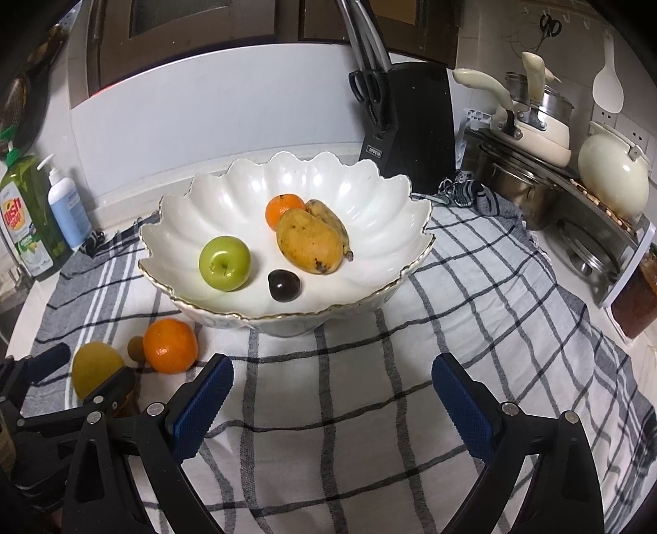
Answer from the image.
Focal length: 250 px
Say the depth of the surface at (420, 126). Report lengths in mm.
About 298 mm from the camera.

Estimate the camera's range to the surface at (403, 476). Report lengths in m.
Around 0.124 m.

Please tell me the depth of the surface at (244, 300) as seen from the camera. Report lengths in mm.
The depth is 215 mm.

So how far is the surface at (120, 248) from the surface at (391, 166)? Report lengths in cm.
They're about 41.6 cm apart.

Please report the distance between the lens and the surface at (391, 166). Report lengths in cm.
Maybe 33.6 cm.

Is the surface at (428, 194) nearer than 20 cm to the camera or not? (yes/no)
no

